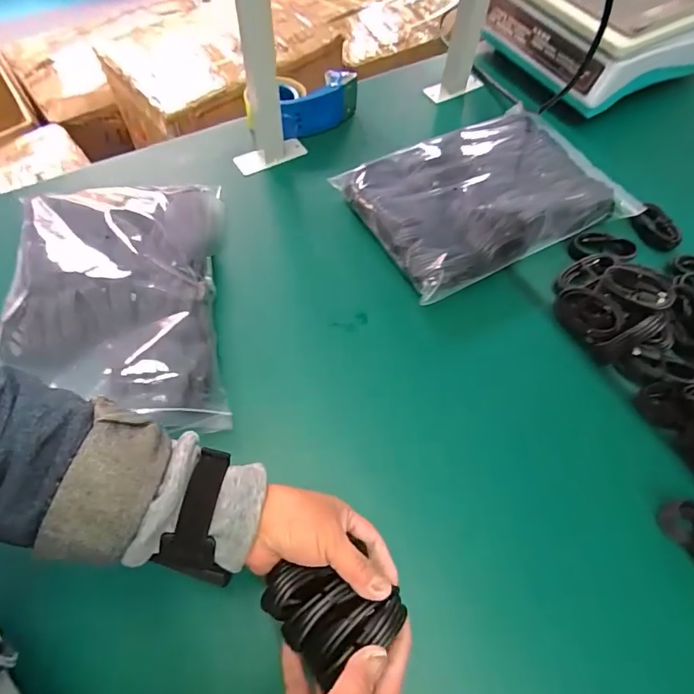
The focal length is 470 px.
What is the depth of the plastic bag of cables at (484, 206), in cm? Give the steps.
Edges: (328, 180), (643, 210)
Real span ≈ 40.6 cm
Apparent span = √((643 − 328)² + (210 − 180)²) = 316 px
Depth = focal length × real span / apparent span = 470 × 40.6 / 316 = 60.4 cm
